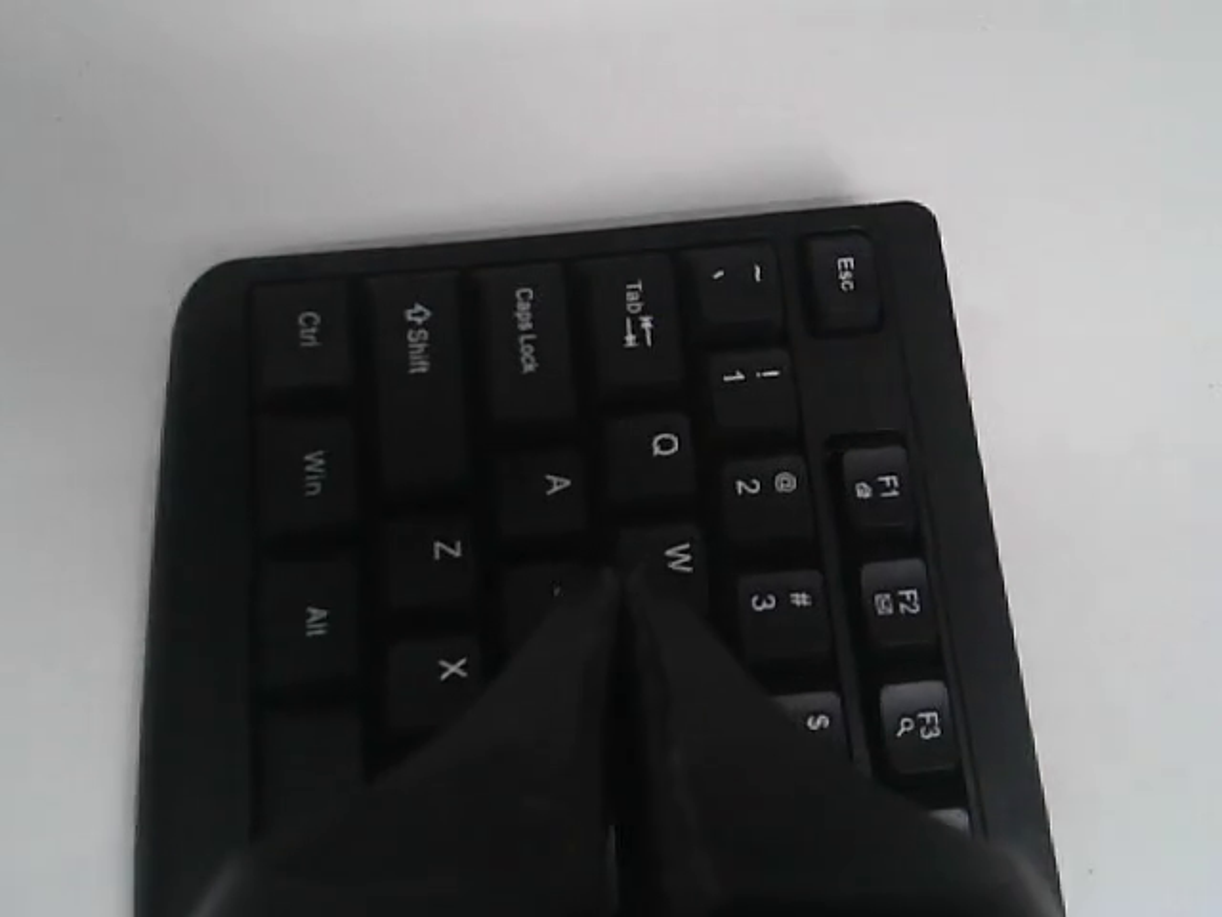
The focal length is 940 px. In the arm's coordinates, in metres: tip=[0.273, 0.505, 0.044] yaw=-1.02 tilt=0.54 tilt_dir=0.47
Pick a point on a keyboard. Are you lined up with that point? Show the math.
Keyboard: pixel (417, 438)
Spot straight below the gripper: (598, 656)
Error right in the picture ≈ -0.033 m
Error up in the picture ≈ 0.037 m
Picture right, in the arm's axes = (cos(yaw), sin(yaw)) = (cos(-1.02), sin(-1.02)) = (0.523, -0.852)
Picture up, in the arm's axes = (-sin(yaw), cos(yaw)) = (0.852, 0.523)
Move = error right × picture right + error up × picture up = -0.033 × (0.523, -0.852) + 0.037 × (0.852, 0.523) = (0.014, 0.047) m
New position = tip + move = (0.273, 0.505) + (0.014, 0.047) = (0.287, 0.552) m
Length of the move = √(0.014² + 0.047²) = 0.049 m
Lined up (within 0.02 m)? 0.049 ≥ 0.02, so no
